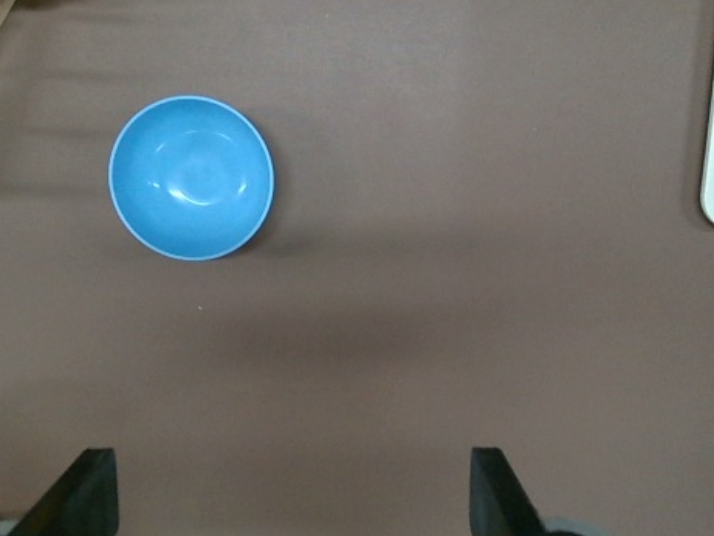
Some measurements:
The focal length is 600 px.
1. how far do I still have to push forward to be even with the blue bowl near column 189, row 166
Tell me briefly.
37.1 centimetres from the fingertips.
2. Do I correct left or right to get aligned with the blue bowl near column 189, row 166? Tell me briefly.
Going by the photo, left.
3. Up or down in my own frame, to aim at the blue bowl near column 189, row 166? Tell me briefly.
Move the hand up.
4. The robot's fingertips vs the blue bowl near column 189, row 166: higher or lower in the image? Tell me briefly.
In the image, the robot's fingertips appear lower than the blue bowl near column 189, row 166.
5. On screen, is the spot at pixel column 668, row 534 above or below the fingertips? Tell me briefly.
In the camera image, the spot at pixel column 668, row 534 is below the fingertips.
